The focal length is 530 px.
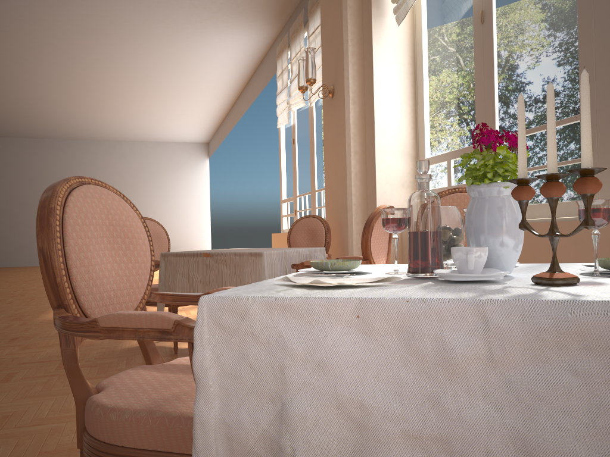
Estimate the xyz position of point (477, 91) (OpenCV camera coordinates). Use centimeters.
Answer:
(108, -90, 331)

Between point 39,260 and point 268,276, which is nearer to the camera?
point 39,260

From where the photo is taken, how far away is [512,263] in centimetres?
100

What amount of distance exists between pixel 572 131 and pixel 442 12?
5.08ft

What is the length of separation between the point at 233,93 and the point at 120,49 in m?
3.33

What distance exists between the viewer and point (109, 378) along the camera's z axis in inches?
50.2

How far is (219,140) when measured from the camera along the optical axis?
1545 centimetres

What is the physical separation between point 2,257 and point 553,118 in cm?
1823

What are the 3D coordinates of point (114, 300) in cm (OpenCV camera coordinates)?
(-47, 16, 132)

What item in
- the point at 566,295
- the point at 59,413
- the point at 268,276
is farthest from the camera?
the point at 268,276

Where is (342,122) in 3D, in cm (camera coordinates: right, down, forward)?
(30, -90, 420)

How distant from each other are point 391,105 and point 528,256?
1.78 meters

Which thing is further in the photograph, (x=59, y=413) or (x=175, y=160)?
(x=175, y=160)

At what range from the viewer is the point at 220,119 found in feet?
47.8

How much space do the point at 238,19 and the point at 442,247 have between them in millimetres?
7620

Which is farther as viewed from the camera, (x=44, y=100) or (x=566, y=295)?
(x=44, y=100)

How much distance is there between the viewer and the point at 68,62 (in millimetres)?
9553

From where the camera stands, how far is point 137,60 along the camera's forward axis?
9.55 meters

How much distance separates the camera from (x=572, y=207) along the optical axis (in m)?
2.60

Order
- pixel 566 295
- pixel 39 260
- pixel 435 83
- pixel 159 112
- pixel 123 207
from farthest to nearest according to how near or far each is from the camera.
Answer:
pixel 159 112 → pixel 435 83 → pixel 123 207 → pixel 39 260 → pixel 566 295

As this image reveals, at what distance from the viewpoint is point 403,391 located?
711 millimetres

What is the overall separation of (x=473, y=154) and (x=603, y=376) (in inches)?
20.1

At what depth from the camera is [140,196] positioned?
1743cm
